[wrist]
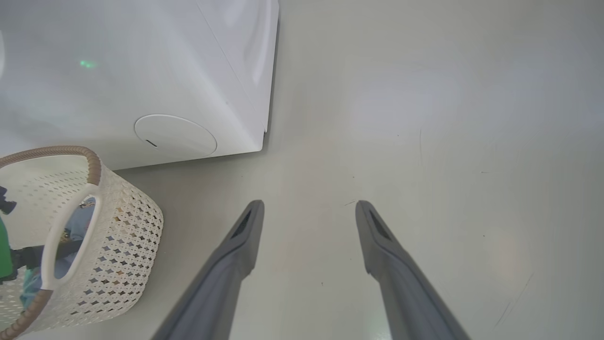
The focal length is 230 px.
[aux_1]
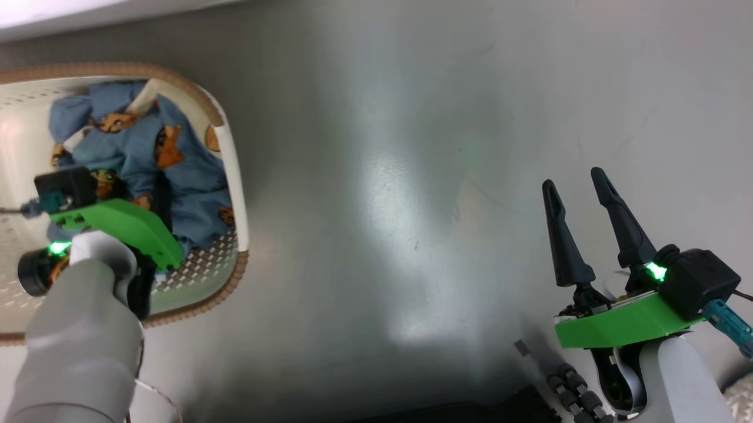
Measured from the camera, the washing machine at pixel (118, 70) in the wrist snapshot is 0.213m away.
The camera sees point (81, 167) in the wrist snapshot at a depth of 0.307m.
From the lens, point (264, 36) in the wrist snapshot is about 0.409m away.
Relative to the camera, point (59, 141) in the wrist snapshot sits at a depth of 0.324m.
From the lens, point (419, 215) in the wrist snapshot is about 0.269m away.
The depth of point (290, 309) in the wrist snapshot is 0.259m.
